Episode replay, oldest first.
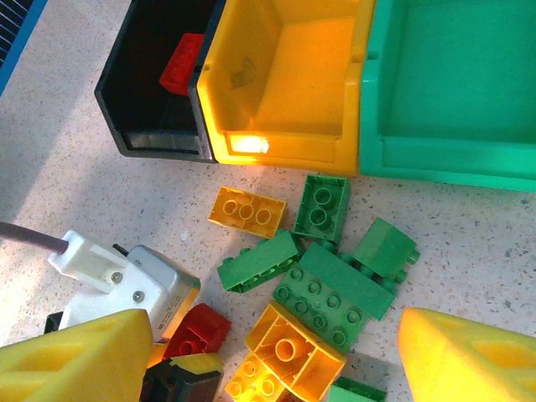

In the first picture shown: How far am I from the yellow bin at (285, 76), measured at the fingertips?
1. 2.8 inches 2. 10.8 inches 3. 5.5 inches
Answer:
2
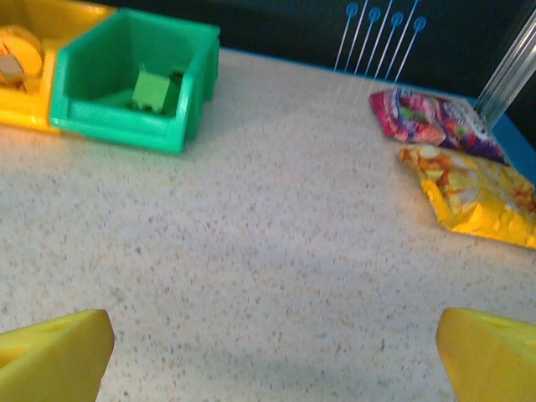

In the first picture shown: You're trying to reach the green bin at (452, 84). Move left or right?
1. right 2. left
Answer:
1
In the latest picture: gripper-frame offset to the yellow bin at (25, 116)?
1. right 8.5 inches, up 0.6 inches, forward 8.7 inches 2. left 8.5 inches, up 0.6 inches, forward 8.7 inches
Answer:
2
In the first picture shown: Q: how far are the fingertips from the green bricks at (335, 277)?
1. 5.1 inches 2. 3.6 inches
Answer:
1
